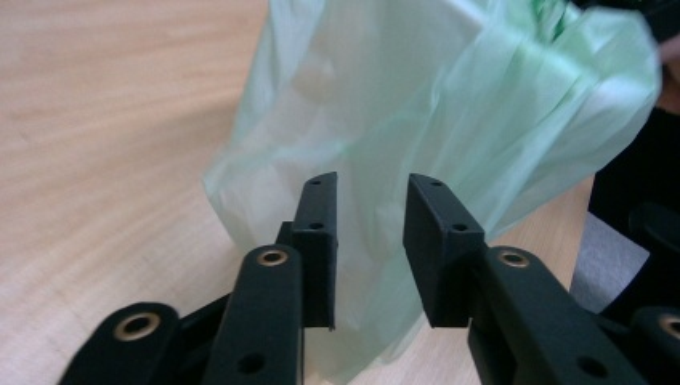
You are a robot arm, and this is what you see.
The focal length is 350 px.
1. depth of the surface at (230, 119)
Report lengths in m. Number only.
0.275
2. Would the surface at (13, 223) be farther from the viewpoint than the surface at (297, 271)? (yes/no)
yes
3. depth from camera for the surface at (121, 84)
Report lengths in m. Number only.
0.259
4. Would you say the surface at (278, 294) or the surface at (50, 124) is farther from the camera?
surface at (50, 124)
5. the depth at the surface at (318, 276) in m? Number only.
0.079
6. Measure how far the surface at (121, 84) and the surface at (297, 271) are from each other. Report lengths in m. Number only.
0.265
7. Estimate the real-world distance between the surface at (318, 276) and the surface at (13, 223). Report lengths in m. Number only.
0.186
